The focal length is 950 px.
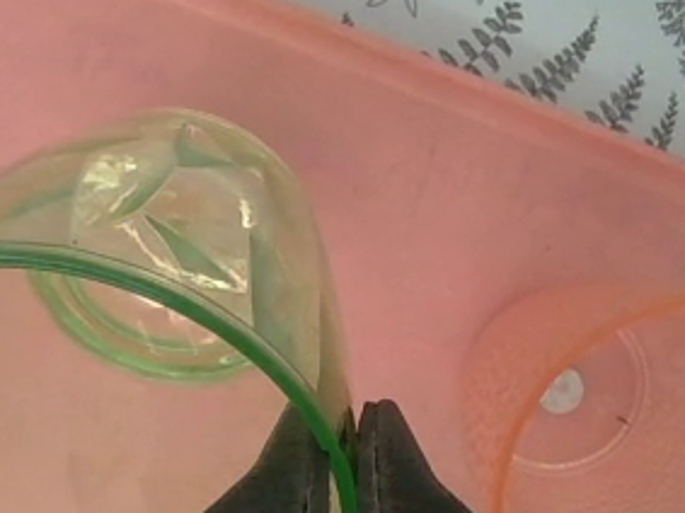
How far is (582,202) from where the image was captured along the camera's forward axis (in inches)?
10.22

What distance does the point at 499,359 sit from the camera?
0.255 metres

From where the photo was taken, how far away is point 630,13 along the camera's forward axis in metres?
0.258

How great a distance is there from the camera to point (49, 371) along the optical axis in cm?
18.1

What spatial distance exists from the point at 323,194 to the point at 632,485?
0.399 ft

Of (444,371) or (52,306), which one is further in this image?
(444,371)

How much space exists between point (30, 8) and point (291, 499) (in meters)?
0.188

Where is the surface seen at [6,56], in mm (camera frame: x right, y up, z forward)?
(-86, 51, 247)

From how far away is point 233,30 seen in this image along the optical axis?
0.820ft

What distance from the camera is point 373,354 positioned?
0.856ft

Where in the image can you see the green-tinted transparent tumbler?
(44,371)

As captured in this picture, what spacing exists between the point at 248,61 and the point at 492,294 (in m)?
0.090

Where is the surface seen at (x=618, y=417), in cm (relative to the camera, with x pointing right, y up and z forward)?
(7.8, -4.6, 26.7)

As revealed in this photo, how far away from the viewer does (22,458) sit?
16.9cm

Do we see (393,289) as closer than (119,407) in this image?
No

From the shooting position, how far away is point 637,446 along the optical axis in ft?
0.880

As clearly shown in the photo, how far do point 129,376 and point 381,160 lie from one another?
95mm
